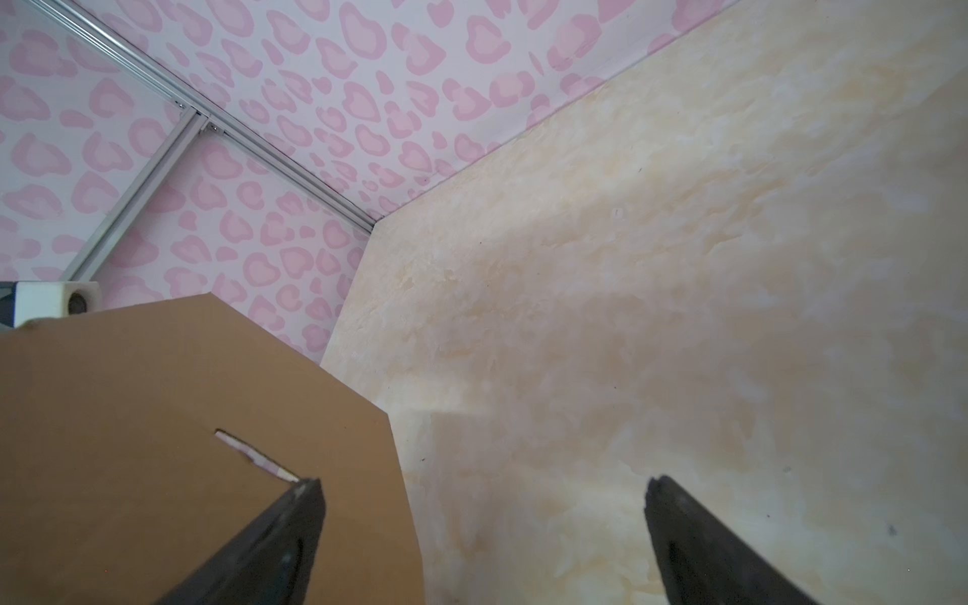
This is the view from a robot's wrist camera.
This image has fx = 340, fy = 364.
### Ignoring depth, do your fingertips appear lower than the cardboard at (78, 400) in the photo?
Yes.

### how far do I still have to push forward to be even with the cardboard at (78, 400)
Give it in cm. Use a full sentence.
Looking down the gripper's axis, the fingertips are behind the cardboard at (78, 400) by 4.2 centimetres.

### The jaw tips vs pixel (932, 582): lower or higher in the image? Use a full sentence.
In the image, the jaw tips appear higher than pixel (932, 582).

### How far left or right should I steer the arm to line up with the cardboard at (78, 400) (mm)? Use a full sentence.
The lateral shift required before the jaws line up with the cardboard at (78, 400) is 155 millimetres left.

